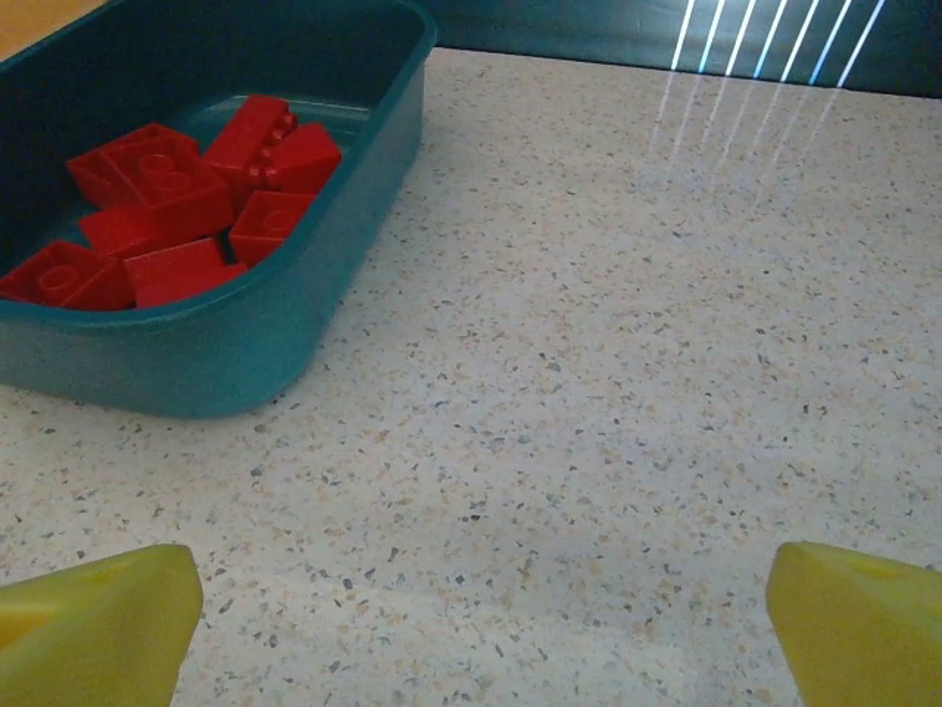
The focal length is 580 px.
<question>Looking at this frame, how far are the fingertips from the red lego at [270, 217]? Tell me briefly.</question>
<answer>My estimate: 19.5 centimeters.</answer>
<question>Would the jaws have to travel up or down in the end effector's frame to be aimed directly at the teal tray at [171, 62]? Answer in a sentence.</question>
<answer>It's up.</answer>
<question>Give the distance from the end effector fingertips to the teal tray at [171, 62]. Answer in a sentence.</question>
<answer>Distance is 33.6 centimeters.</answer>
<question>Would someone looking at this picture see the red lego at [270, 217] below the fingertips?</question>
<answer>No.</answer>
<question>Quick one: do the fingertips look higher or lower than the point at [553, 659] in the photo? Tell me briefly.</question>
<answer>The fingertips are higher in the photo.</answer>
